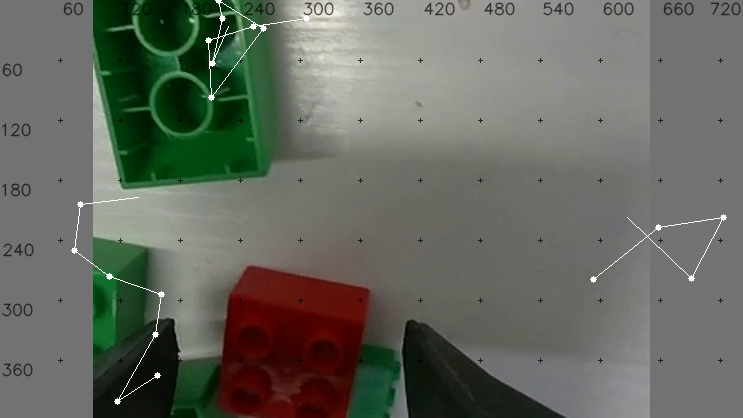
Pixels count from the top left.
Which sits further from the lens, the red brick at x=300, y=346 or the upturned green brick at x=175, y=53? red brick
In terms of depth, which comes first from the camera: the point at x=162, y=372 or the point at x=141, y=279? point at x=162, y=372
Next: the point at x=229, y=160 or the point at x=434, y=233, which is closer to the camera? point at x=229, y=160
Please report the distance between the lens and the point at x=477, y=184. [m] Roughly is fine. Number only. 0.15
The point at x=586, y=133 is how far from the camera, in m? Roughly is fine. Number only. 0.14
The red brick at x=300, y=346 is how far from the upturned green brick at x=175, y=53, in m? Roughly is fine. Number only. 0.07
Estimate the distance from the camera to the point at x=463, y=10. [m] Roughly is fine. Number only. 0.14
